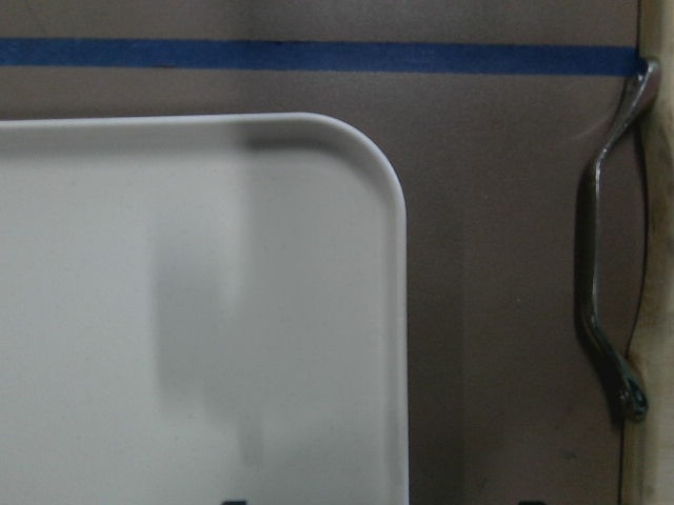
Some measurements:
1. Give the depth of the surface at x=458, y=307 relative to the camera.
The camera is 0.170 m from the surface at x=458, y=307.
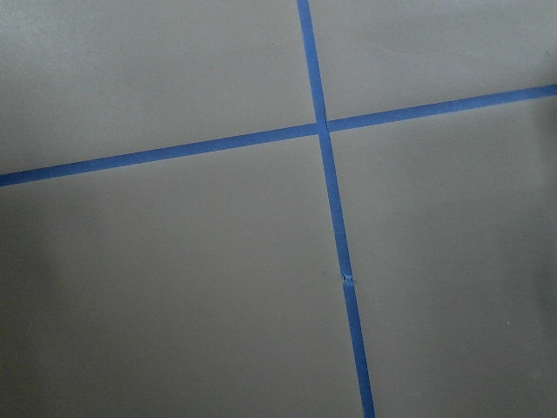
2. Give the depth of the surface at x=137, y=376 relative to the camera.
The camera is 0.354 m from the surface at x=137, y=376.
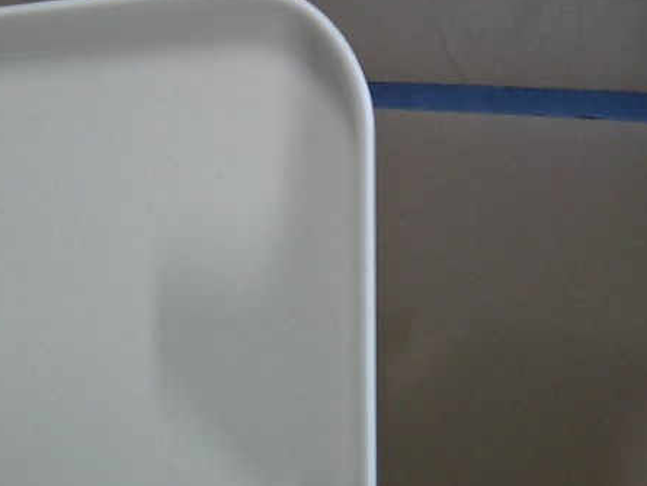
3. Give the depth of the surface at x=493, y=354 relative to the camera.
The camera is 0.247 m from the surface at x=493, y=354.
